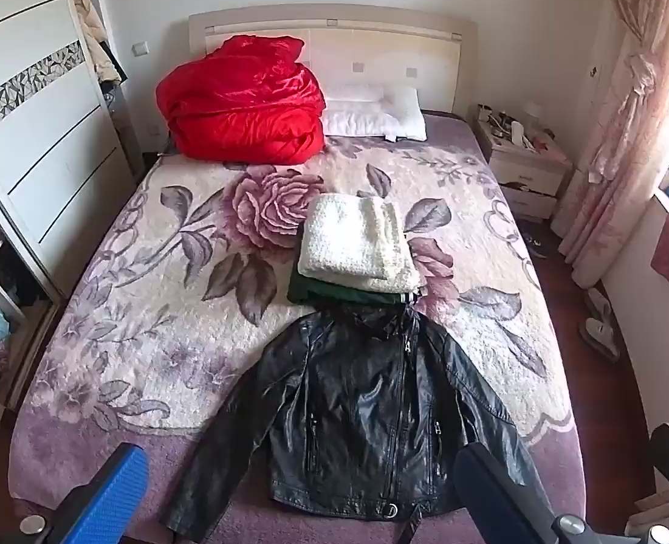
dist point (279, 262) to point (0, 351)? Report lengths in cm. 129.8 centimetres.
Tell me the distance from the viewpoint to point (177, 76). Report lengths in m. 1.241 metres.
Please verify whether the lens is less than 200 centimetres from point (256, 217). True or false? True.
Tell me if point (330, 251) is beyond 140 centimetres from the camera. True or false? False.
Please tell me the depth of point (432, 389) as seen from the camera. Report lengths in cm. 74.8 centimetres.
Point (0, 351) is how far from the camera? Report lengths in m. 1.081 metres.
